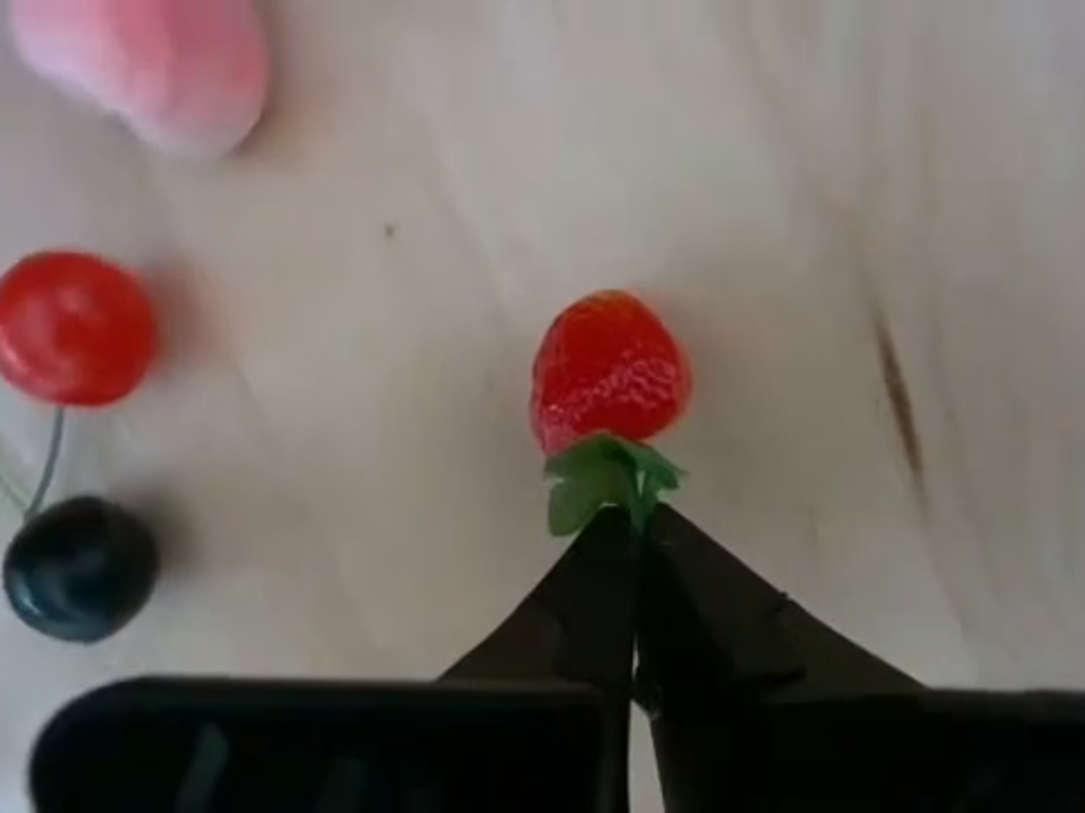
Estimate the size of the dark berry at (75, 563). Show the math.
Physical size ≈ 2.5 cm
Opposite edges: (31, 519), (131, 620)
Size in the image = √((131 - 31)² + (620 - 519)²) = 142 px
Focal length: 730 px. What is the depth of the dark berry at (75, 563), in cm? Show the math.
Distance = focal length · physical size / size in the image = 730 · 2.5 / 142 = 12.9 cm
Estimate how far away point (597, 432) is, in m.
0.106
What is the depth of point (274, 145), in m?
0.119
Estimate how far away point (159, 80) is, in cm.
10.1
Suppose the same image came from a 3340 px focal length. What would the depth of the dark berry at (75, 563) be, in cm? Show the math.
Distance = focal length · physical size / size in the image = 3340 · 2.5 / 142 = 58.8 cm
